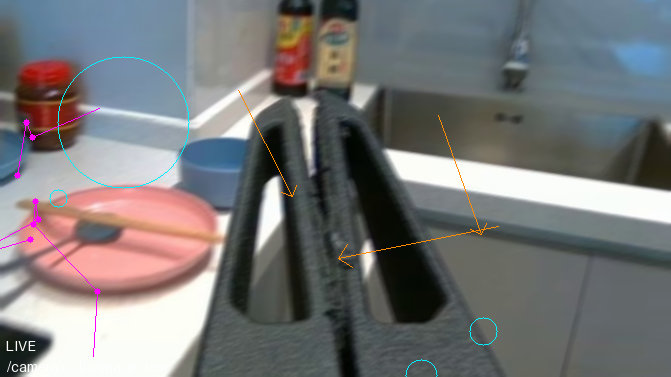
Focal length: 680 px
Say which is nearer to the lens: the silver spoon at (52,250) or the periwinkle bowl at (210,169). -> The silver spoon.
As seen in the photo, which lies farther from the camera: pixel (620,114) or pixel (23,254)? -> Pixel (620,114).
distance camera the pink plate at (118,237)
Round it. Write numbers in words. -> Sixty-eight centimetres.
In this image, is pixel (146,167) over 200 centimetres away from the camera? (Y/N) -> N.
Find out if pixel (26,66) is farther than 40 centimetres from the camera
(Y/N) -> Y.
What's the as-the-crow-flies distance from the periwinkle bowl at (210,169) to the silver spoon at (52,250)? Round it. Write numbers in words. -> Nineteen centimetres.
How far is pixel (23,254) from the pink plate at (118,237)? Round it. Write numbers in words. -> Ten centimetres.
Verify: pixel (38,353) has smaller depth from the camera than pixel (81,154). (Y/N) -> Y.
